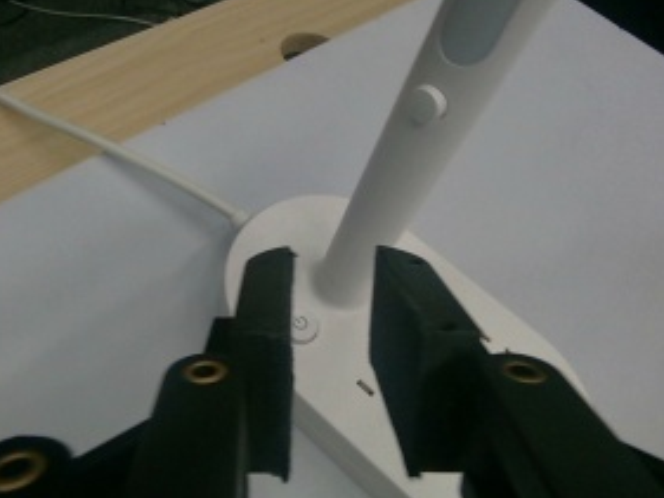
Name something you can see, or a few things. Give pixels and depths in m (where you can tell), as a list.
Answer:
- stem [376,187]: 0.161 m
- round power button [301,324]

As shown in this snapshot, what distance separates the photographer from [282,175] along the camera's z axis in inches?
11.45

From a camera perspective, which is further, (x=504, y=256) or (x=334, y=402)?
(x=504, y=256)

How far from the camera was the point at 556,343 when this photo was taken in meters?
0.277

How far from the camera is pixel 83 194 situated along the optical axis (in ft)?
0.827

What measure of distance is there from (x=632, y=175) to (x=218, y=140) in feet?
0.910

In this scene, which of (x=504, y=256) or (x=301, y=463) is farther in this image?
(x=504, y=256)

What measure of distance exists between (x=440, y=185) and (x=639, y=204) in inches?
5.47

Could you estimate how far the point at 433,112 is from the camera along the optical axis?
129 millimetres

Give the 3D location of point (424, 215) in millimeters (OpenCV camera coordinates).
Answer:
(52, -19, 300)

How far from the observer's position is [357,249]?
18.7 centimetres

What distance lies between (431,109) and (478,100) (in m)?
0.011

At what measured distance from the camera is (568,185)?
0.344m

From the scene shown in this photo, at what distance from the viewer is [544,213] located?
1.067 feet

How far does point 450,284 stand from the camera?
24.1 centimetres

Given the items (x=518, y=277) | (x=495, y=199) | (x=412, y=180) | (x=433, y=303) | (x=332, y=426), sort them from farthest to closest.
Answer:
(x=495, y=199), (x=518, y=277), (x=332, y=426), (x=412, y=180), (x=433, y=303)

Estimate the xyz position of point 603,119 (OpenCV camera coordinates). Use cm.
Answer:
(19.6, -9.4, 39.1)
